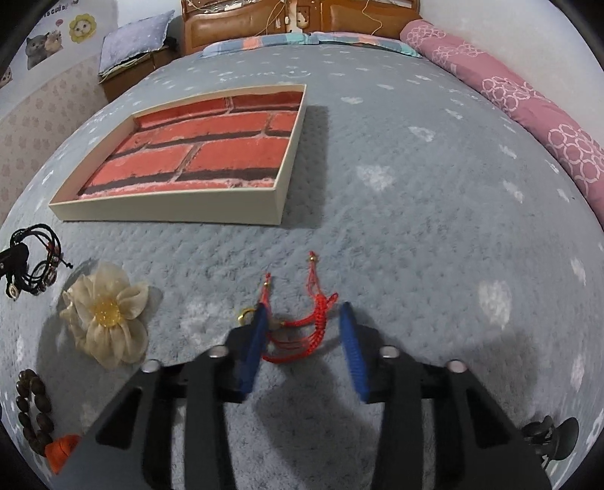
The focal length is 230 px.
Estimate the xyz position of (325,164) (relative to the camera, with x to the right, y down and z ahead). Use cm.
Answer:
(2.2, -7.9, 21.0)

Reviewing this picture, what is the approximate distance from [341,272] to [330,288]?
0.044 ft

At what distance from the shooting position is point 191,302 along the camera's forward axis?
135 millimetres

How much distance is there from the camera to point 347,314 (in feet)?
0.349

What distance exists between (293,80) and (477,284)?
1.603 feet

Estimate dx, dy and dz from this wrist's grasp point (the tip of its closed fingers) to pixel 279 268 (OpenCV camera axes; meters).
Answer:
(-0.016, -0.023, 0.019)

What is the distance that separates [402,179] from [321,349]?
162 millimetres

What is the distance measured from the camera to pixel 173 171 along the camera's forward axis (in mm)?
212

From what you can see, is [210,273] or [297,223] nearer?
[210,273]

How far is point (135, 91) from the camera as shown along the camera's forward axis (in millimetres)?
636

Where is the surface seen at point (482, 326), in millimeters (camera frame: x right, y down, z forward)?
(119, 53, 113)

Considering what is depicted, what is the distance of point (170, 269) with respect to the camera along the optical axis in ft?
0.487

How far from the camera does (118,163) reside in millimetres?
243

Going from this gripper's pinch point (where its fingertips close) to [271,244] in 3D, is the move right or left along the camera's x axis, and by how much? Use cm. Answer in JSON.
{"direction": "left", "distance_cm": 2.3}

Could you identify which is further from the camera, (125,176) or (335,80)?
(335,80)

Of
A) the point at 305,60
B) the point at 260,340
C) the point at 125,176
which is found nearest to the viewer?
the point at 260,340

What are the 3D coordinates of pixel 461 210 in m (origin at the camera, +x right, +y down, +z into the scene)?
(0.142, -0.033, 0.172)

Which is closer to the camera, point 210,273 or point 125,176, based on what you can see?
point 210,273

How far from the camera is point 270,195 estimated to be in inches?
5.49

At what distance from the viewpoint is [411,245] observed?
6.03 inches

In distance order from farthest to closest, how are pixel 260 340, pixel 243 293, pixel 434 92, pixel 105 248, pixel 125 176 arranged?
pixel 434 92 → pixel 125 176 → pixel 105 248 → pixel 243 293 → pixel 260 340

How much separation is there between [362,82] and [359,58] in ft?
1.454

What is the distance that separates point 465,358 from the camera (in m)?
0.104

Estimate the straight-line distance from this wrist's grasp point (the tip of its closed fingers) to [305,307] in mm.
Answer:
4

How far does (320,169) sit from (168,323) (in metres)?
0.177

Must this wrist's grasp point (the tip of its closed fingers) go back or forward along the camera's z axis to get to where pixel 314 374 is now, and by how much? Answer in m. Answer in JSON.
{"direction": "back", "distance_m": 0.018}

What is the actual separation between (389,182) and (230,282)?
0.514 feet
